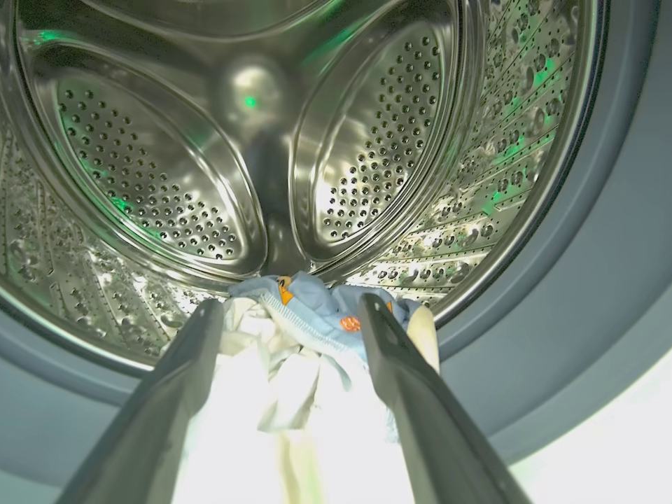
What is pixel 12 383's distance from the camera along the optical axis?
150 millimetres

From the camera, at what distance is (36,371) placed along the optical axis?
0.558 ft

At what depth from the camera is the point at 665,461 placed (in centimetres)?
15.2

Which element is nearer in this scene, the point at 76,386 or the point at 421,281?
the point at 76,386

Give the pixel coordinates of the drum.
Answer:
(146,176)

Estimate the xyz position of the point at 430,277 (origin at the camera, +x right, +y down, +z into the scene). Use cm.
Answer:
(9.8, 2.7, 37.6)

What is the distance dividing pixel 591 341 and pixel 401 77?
344mm

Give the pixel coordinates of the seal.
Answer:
(623, 244)

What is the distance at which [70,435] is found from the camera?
6.05 inches

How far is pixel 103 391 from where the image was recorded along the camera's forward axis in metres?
0.190

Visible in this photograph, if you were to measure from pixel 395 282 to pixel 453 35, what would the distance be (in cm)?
27.0

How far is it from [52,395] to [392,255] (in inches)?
14.13

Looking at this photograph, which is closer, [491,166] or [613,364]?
[613,364]

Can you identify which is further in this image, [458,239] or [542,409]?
[458,239]

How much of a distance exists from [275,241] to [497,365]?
0.318 metres

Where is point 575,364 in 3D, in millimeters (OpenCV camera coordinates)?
(96, 45, 146)

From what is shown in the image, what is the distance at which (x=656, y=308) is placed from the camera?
4.98 inches

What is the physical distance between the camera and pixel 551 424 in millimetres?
145

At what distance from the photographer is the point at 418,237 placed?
42.5cm
